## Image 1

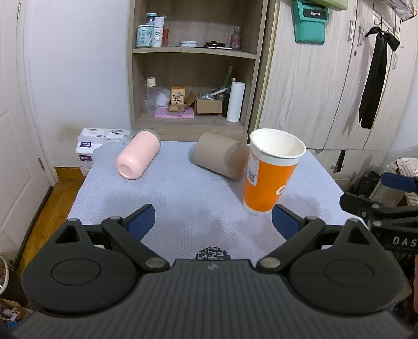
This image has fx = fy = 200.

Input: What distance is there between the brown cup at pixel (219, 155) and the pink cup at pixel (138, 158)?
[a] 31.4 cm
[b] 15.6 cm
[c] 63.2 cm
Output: b
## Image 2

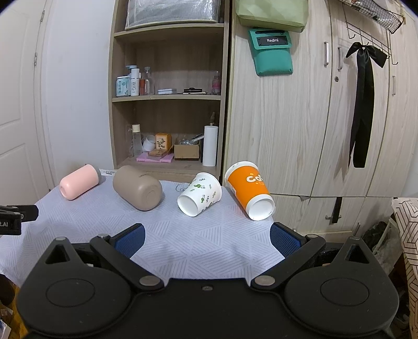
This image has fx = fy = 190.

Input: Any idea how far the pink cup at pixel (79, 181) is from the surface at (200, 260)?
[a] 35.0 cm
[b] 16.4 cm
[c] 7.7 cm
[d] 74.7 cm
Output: a
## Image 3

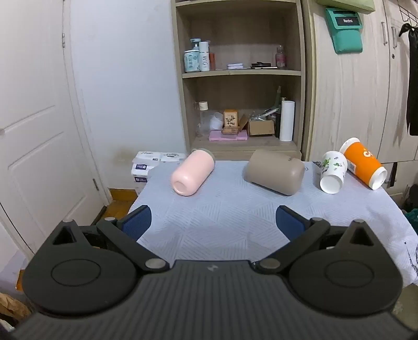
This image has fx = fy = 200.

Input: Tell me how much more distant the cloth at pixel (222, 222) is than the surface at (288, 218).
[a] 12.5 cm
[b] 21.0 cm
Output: b
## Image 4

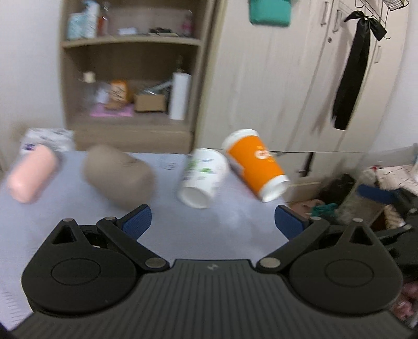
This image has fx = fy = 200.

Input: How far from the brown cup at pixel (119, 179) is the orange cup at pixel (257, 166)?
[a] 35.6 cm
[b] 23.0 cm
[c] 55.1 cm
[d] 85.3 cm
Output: b
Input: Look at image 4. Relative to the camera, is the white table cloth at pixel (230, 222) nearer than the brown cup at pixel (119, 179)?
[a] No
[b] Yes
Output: a
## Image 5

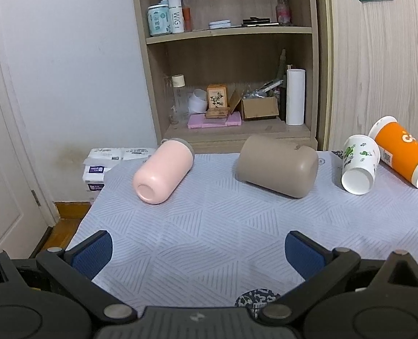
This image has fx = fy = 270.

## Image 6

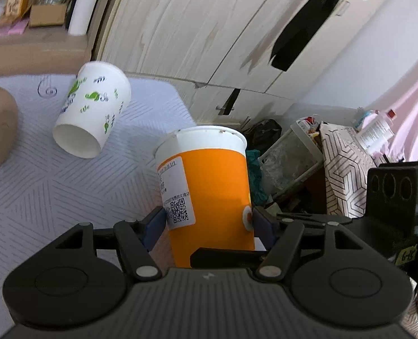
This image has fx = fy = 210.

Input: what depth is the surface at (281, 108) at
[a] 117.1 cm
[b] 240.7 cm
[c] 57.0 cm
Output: a
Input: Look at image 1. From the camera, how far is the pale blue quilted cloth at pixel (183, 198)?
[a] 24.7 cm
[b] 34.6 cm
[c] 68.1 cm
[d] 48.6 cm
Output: b
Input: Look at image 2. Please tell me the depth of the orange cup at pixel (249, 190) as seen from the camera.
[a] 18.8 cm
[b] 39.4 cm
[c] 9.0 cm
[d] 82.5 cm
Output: b
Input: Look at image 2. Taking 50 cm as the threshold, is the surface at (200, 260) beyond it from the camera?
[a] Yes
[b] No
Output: b
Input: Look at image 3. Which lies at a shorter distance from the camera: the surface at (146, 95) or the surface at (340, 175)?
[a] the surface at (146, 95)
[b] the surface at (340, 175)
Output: b
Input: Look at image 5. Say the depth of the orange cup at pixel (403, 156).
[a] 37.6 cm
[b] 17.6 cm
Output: a
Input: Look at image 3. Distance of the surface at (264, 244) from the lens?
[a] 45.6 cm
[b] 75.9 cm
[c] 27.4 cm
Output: c
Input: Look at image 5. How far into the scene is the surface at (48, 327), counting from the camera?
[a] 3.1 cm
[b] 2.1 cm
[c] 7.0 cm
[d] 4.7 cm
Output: d
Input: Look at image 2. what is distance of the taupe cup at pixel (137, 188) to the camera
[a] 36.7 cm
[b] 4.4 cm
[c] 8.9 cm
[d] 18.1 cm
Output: a
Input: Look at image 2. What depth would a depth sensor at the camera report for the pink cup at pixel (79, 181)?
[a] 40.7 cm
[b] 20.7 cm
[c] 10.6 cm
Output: a
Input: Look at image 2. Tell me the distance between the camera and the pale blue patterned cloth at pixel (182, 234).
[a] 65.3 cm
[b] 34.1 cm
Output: b
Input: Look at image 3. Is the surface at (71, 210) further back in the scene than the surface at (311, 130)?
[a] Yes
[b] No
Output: a
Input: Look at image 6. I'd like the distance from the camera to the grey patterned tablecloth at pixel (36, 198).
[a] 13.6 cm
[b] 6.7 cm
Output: a
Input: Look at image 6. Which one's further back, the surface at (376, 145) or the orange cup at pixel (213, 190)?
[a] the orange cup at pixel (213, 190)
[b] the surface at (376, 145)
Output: b
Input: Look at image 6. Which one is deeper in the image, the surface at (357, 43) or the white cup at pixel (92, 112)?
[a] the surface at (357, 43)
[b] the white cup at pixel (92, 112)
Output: a
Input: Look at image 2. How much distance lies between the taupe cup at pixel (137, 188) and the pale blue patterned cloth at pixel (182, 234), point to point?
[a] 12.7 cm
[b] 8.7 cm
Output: a
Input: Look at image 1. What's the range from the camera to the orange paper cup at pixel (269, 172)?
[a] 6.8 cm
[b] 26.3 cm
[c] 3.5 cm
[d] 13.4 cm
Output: b
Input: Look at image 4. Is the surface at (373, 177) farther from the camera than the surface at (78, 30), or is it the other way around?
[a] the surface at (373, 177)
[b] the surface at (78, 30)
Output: a
